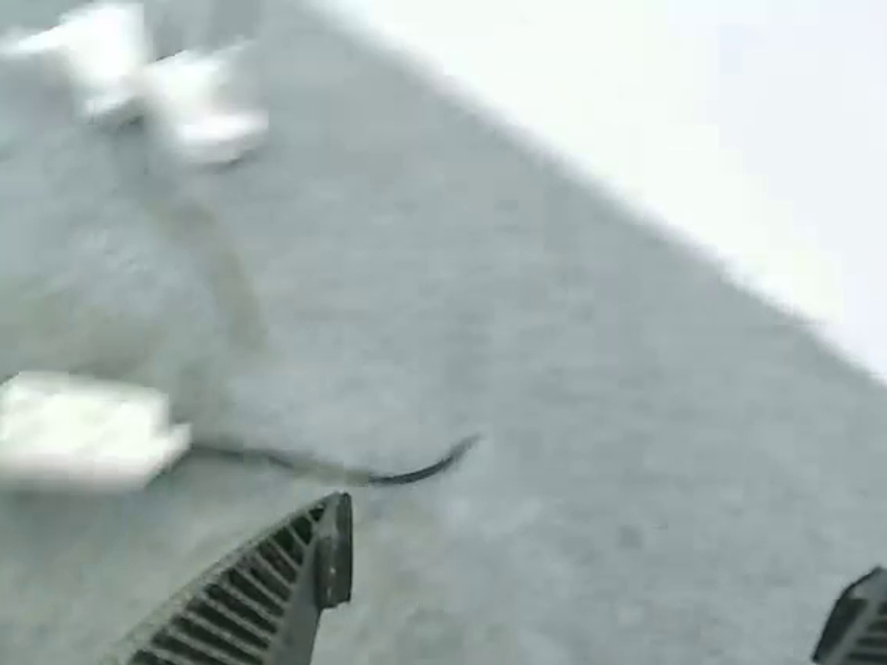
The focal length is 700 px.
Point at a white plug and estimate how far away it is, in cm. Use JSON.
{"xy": [55, 428], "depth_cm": 21.9}
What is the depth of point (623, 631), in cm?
28.8
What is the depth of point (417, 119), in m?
0.401
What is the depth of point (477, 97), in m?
0.437
